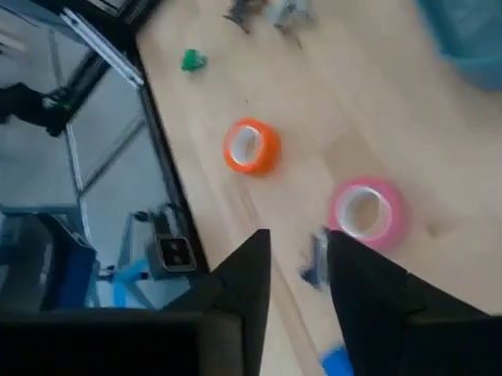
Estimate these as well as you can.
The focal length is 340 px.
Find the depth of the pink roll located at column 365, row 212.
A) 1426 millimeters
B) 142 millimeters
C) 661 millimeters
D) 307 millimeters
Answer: D
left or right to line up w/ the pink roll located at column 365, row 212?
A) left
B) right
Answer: B
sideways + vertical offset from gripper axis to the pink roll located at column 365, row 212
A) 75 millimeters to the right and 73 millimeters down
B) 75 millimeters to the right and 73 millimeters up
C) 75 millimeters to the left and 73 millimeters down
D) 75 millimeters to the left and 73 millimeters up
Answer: A
